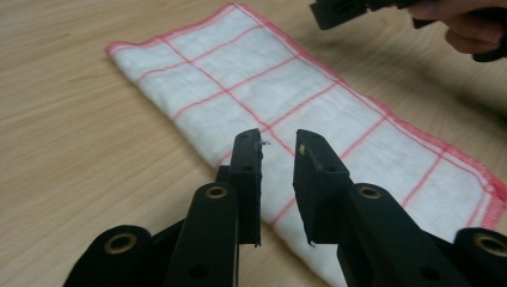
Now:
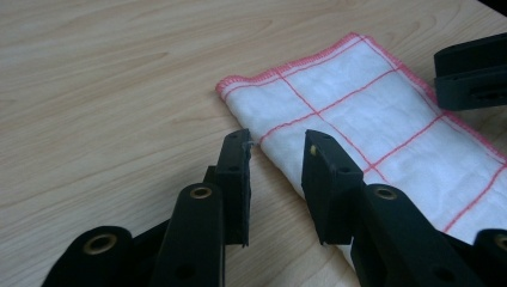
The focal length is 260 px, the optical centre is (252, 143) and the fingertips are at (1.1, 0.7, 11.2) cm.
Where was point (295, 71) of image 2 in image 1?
[177, 35]
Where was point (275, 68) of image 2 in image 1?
[160, 35]
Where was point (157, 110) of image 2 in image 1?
[57, 74]
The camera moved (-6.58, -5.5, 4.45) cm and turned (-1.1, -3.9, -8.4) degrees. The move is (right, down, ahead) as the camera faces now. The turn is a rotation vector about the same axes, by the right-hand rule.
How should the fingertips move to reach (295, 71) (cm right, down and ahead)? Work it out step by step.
In image 1: (177, 35)
Lens distortion: small
Without the rotation = (177, 35) rotated by (1.1, 3.9, 8.4) degrees = (212, 22)
Shift in x = 212 − 295 = -83 px
Pixels from centre = 212 − 252 = -40 px
Depth = (focal length × move right − pixels from centre × move ahead) ÷ shift = (260 × (-6.58) − (-40) × 4.45) ÷ (-83) = (-1710.8 − (-178)) ÷ (-83) = -1532.8 ÷ (-83) = 18.5 cm
Right of the camera = (x − centre x) × depth ÷ focal length = (295 − 252) × 18.5 ÷ 260 = 3.1 cm
Down from the camera = (y − centre y) × depth ÷ focal length = (71 − 143) × 18.5 ÷ 260 = -5.1 cm
From the fingertips = (right, down, depth) − fingertips = (3.1, -5.1, 18.5) − (1.1, 0.7, 11.2) = (2.0, -5.8, 7.3) cm
Between the fingers? no
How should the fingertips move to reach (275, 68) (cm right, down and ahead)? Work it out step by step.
In image 1: (160, 35)
Lens distortion: small
Without the rotation = (160, 35) rotated by (1.1, 3.9, 8.4) degrees = (195, 20)
Shift in x = 195 − 275 = -80 px
Pixels from centre = 195 − 252 = -57 px
Depth = (focal length × move right − pixels from centre × move ahead) ÷ shift = (260 × (-6.58) − (-57) × 4.45) ÷ (-80) = (-1710.8 − (-253.65)) ÷ (-80) = -1457.15 ÷ (-80) = 18.2 cm
Right of the camera = (x − centre x) × depth ÷ focal length = (275 − 252) × 18.2 ÷ 260 = 1.6 cm
Down from the camera = (y − centre y) × depth ÷ focal length = (68 − 143) × 18.2 ÷ 260 = -5.2 cm
From the fingertips = (right, down, depth) − fingertips = (1.6, -5.2, 18.2) − (1.1, 0.7, 11.2) = (0.5, -5.9, 7.0) cm
Between the fingers? no
